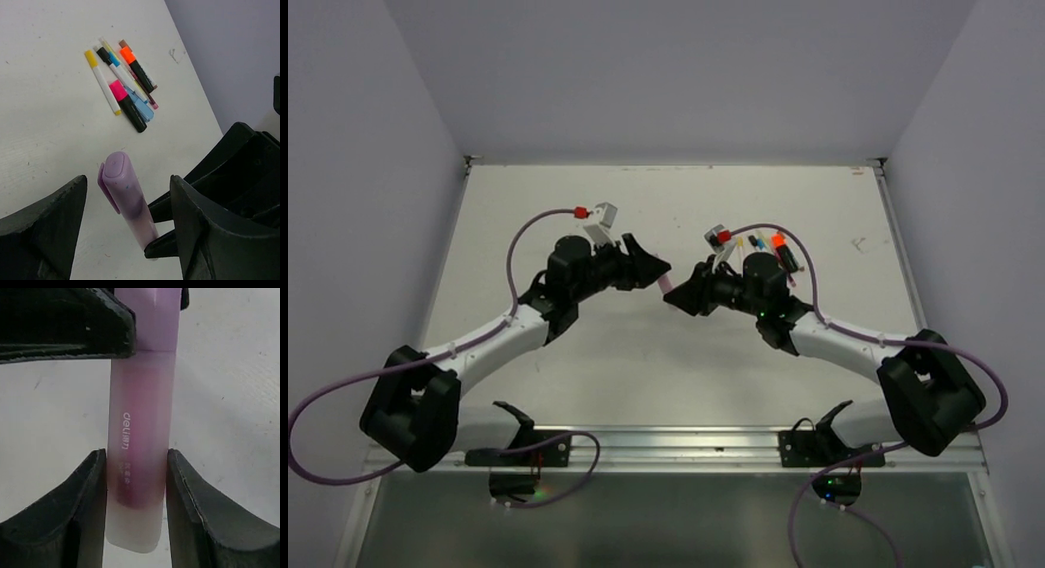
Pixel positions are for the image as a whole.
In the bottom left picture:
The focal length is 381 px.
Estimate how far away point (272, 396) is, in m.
0.286
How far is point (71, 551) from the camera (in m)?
0.069
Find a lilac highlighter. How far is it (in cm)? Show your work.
Pixel: (137, 419)
Edges: (111, 388), (172, 391)
Size in pixels = √((172 - 111)² + (391 - 388)²) = 61 px
Physical size ≈ 2.1 cm
Distance from the camera = focal length · physical size / size in pixels = 381 · 2.1 / 61 = 13.1 cm
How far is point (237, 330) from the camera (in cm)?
32.6
